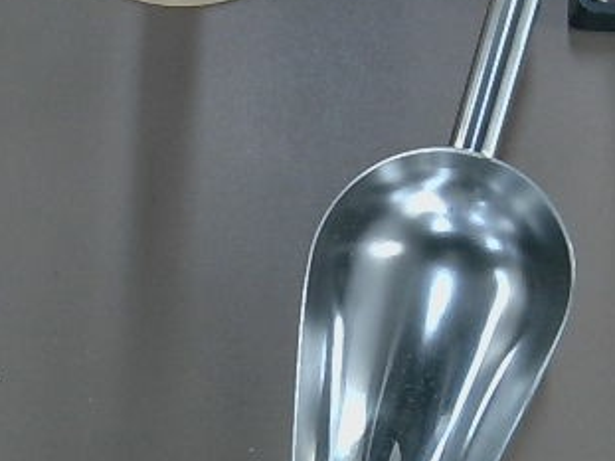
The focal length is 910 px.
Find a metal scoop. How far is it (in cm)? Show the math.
Location: (434, 361)
Edges: (338, 196), (571, 243)
Size in the image = sqrt((571 - 338)**2 + (243 - 196)**2) = 238 px
Actual size ~ 8.7 cm
Distance from the camera = focal length * actual size / size in the image = 910 * 8.7 / 238 = 33.3 cm
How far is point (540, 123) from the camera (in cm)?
39.1
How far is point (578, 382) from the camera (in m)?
0.373
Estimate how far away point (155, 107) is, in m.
0.397
